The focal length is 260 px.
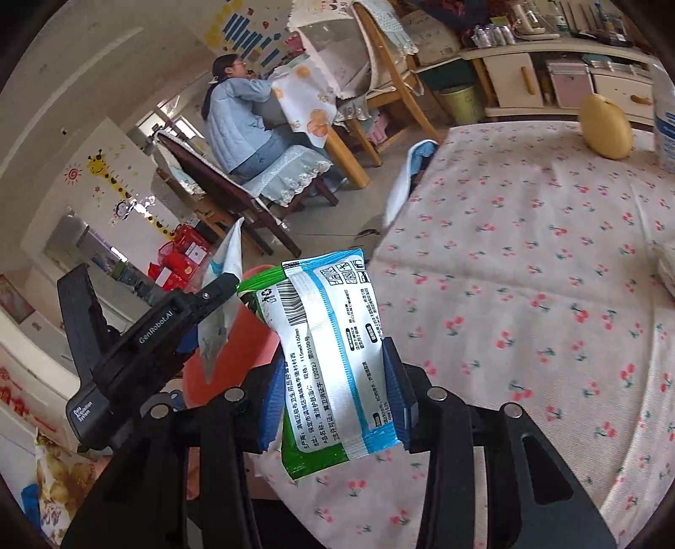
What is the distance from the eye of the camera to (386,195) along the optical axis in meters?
1.24

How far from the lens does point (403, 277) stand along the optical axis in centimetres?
25.9

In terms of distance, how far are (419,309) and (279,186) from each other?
1117mm

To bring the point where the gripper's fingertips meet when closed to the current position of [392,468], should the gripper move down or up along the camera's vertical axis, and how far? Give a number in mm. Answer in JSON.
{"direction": "down", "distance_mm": 104}

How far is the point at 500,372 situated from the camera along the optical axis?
0.15 meters

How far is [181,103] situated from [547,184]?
16.465 feet

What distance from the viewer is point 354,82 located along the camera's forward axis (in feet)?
3.29

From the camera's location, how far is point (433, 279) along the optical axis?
23.7 cm

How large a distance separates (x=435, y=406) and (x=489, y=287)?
16.2 cm

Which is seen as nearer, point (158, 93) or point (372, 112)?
point (372, 112)

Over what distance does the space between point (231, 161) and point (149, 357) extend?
48.05 inches

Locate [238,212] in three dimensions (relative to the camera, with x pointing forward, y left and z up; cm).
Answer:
(125.9, 53.0, 35.3)

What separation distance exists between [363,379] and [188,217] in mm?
1734

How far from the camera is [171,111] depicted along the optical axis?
2960mm

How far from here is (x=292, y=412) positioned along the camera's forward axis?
10.3cm

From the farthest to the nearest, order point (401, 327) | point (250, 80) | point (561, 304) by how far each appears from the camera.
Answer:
point (250, 80), point (401, 327), point (561, 304)

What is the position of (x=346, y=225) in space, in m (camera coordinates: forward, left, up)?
(1.280, -0.038, 0.269)

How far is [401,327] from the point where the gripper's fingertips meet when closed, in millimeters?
112

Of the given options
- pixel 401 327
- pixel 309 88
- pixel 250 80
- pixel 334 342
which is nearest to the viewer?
pixel 334 342

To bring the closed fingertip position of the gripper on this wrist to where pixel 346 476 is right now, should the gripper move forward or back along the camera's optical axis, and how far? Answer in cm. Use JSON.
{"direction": "forward", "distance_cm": 3.7}

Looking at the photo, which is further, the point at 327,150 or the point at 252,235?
the point at 252,235

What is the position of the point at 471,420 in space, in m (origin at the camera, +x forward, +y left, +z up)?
(0.067, -0.043, -0.046)

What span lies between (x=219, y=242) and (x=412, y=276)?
283.0cm

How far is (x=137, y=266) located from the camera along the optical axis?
2442 mm

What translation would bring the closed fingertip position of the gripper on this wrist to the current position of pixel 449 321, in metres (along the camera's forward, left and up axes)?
(0.073, -0.091, 0.002)

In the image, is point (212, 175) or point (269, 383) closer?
point (269, 383)

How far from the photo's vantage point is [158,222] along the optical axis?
257.6cm
